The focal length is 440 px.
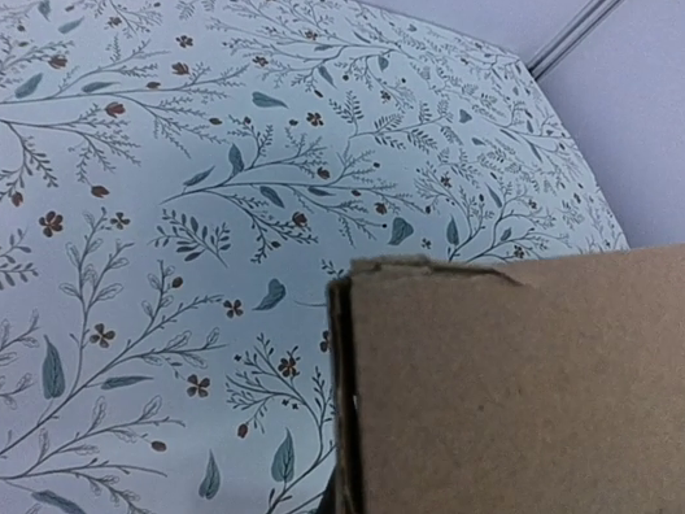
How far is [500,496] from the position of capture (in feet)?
0.16

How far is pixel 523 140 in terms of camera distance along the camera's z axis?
55.1 cm

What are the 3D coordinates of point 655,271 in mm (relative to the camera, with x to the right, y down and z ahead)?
(52, 3, 61)

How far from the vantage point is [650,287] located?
6.0 cm

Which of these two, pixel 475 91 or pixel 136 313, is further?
pixel 475 91

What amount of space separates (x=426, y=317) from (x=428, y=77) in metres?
0.51

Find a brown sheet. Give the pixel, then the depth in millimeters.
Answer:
(564, 416), 52 millimeters

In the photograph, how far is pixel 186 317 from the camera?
0.830 ft

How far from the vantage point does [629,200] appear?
62.2cm

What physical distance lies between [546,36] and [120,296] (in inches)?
31.22

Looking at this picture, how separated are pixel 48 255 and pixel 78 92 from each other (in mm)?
136

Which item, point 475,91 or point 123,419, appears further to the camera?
point 475,91

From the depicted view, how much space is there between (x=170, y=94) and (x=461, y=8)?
48.2 cm

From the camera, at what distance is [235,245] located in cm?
29.0

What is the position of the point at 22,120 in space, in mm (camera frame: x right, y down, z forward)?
(-230, -96, 250)

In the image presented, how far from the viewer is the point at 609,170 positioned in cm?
65.3

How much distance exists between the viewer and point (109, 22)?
323 millimetres

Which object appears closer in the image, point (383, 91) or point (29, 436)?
point (29, 436)
